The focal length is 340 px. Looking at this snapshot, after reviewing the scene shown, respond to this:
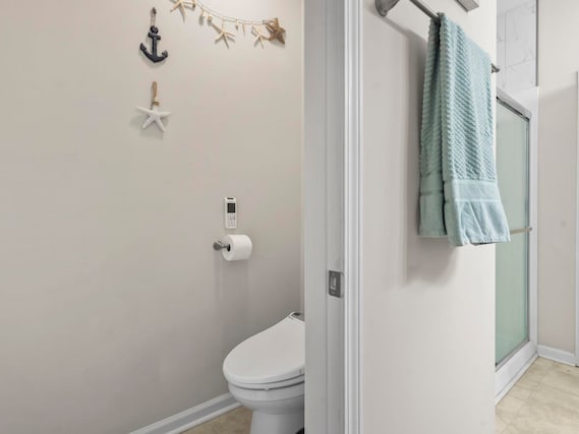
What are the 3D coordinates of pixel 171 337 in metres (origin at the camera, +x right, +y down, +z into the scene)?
(-0.56, 0.58, 1.65)

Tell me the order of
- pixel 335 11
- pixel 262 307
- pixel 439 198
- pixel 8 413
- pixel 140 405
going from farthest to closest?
pixel 262 307
pixel 140 405
pixel 8 413
pixel 439 198
pixel 335 11

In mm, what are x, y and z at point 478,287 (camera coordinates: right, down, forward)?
(737, 273, 1293)

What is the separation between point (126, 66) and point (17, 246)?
84 centimetres

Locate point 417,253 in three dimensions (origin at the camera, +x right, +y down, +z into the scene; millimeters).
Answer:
(382, 109, 995)

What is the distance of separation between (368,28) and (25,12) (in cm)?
127

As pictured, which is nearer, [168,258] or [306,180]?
[306,180]

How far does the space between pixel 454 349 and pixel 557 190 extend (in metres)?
1.76

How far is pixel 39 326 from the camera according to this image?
1325mm

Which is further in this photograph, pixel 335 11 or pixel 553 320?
pixel 553 320

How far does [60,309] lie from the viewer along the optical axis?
136cm

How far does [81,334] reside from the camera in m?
1.41

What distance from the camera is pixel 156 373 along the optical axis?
1606mm

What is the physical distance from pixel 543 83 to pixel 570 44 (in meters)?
0.26

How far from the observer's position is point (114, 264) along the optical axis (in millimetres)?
1484

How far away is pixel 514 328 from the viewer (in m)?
2.14

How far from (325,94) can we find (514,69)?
2290mm

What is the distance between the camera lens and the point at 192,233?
5.57 feet

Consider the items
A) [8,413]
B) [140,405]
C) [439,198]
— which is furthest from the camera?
[140,405]

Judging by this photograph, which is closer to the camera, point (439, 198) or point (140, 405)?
point (439, 198)

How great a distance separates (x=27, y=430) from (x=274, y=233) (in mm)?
1327

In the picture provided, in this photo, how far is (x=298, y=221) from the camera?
2103mm

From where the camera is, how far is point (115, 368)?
1.49 m
